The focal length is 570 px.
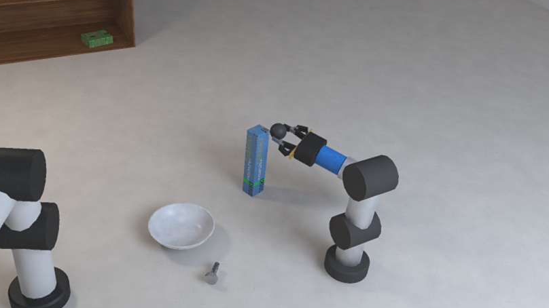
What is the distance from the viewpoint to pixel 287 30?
242.0 cm

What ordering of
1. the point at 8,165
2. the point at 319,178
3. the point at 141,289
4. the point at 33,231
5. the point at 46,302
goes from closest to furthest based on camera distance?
the point at 8,165 → the point at 33,231 → the point at 46,302 → the point at 141,289 → the point at 319,178

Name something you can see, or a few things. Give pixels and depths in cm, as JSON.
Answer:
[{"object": "ball", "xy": [278, 130], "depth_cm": 142.4}, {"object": "box", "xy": [255, 159], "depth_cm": 142.5}, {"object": "bowl", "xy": [181, 225], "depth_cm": 137.6}, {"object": "bolt", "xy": [212, 275], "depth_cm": 122.4}]

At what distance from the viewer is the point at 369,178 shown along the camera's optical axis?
3.645 ft

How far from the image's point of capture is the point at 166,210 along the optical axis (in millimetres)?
1378

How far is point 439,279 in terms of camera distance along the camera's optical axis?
1318 mm

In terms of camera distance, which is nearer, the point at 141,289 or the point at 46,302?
the point at 46,302

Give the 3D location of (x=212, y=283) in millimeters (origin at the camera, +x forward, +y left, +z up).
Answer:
(1235, 134, -281)

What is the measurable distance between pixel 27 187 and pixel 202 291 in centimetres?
45.6

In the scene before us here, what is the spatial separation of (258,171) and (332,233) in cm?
29.5

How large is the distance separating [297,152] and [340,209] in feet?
0.691

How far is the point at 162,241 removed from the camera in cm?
131.5

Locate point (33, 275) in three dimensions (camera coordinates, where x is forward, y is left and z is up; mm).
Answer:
(1086, 459, -233)

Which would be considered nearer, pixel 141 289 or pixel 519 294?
pixel 141 289

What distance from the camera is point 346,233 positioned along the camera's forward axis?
120.6 cm

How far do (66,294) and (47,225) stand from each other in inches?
7.71

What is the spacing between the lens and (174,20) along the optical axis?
94.74 inches

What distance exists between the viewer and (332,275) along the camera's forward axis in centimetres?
128.0
